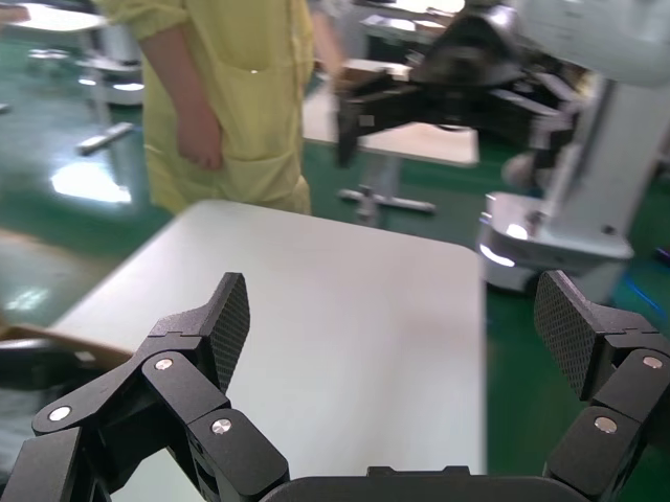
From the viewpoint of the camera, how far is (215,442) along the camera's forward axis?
83 millimetres

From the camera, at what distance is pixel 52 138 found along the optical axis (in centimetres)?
319.3

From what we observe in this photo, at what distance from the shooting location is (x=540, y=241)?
5.953 ft

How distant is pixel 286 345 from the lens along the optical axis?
0.659 m

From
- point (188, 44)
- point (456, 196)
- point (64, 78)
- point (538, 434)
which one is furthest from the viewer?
point (64, 78)

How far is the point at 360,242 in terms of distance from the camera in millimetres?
887

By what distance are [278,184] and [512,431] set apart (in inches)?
45.96

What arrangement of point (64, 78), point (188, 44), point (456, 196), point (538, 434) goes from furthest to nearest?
point (64, 78) > point (456, 196) > point (538, 434) > point (188, 44)

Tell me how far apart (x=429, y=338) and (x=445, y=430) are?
0.159 metres

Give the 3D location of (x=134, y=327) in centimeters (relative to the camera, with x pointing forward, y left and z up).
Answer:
(66.4, 28.6, -11.0)

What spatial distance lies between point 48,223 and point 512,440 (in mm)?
2320

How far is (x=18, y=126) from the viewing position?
3.348 metres

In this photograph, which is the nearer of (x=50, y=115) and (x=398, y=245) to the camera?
(x=398, y=245)

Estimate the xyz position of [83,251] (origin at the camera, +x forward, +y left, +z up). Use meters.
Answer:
(2.150, 1.156, -0.003)

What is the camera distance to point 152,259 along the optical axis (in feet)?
2.601

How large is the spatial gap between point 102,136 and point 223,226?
2.697 metres

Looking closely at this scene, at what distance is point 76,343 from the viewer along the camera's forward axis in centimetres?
54.0

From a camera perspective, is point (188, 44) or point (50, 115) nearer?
point (188, 44)

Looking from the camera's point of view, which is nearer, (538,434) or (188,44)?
(188,44)

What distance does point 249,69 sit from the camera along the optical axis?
81.6 centimetres

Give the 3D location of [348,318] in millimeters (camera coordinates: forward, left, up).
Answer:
(712, -21, -106)

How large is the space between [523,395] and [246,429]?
1.763 metres

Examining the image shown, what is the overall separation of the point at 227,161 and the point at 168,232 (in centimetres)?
18.7
